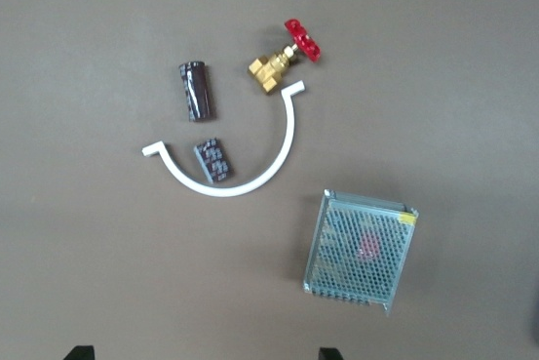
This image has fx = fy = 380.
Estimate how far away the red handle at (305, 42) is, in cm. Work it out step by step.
Physical span: about 4.9 cm
Opposite edges: (288, 20), (317, 58)
Span in the image = sqrt((317 - 288)^2 + (58 - 20)^2) = 48 px
Distance from the camera = focal length * physical span / span in the image = 380 * 4.9 / 48 = 38.8 cm
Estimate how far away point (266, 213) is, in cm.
47.1
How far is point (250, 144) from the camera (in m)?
0.45
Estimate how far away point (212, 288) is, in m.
0.50
